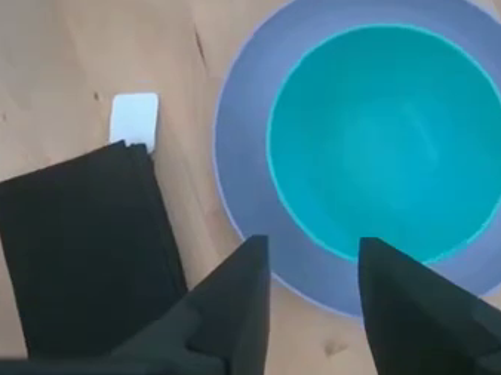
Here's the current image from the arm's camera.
Question: Which way should a virtual pan shift the view, right or left, so that the teal bowl at <390, 144> drifts toward the edge?
Answer: left

Question: If the teal bowl at <390, 144> were pushed directly away from the centre of the photo, which way would it move in the image, right or left?
Answer: right

